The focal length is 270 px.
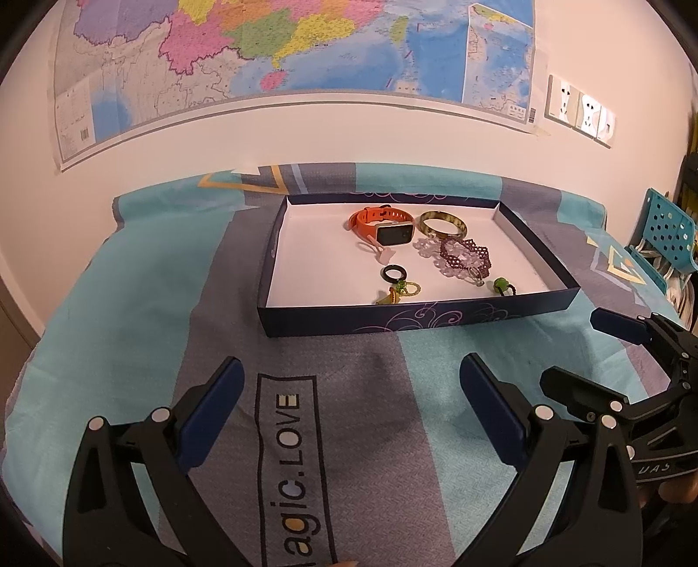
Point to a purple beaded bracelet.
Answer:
(465, 255)

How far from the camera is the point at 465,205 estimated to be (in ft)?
1.099

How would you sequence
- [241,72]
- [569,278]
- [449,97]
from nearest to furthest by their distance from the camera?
[569,278]
[241,72]
[449,97]

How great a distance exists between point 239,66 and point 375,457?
452mm

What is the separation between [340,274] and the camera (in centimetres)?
24.5

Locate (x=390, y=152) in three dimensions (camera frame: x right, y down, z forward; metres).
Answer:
(0.059, -0.195, 0.370)

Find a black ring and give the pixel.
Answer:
[395,274]

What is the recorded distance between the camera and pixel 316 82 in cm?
29.2

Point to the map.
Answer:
[284, 52]

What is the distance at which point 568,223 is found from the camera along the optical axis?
0.431 m

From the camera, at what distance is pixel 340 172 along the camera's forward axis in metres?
0.366

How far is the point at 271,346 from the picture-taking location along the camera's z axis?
185 mm

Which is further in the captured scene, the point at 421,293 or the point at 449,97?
the point at 449,97

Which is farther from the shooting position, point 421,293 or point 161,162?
point 161,162

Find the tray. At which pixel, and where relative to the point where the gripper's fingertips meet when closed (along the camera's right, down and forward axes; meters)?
[419, 316], offset (0.050, -0.009, 0.059)

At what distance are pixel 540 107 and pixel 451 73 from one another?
187 mm

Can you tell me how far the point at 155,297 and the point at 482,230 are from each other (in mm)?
393

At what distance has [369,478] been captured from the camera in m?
0.120

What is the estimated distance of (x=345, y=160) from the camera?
1.227ft

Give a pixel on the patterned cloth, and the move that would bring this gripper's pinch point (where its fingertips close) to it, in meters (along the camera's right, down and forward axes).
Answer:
(358,384), offset (0.005, 0.033, 0.037)

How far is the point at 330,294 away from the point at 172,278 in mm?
170

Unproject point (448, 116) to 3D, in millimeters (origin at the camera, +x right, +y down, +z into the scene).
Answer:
(148, -251, 334)

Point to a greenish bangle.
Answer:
[443,225]
